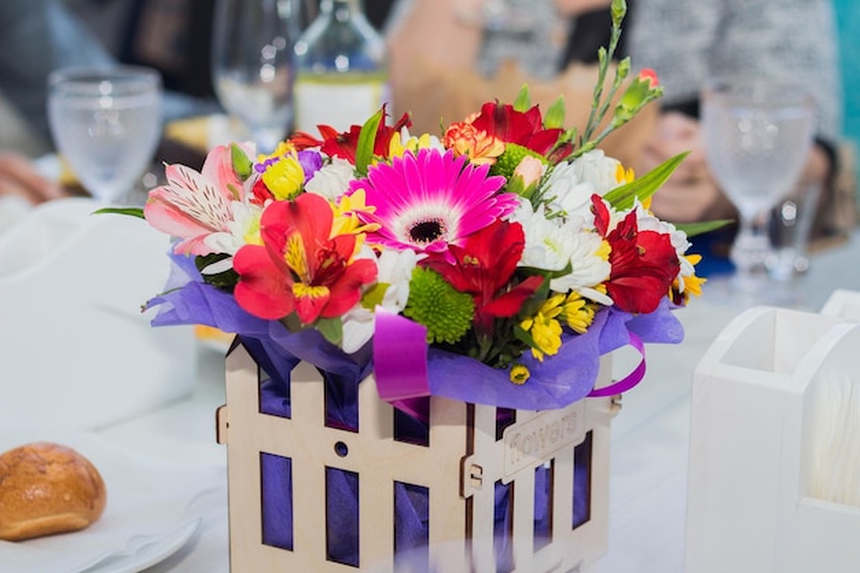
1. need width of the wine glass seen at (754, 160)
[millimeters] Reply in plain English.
Just about 87 mm.
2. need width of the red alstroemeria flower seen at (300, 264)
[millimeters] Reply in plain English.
Just about 68 mm.
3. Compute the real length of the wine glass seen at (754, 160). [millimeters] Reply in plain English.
close to 192 mm
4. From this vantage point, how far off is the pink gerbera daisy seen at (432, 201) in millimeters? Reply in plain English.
The pink gerbera daisy seen at (432, 201) sits about 1016 mm away.
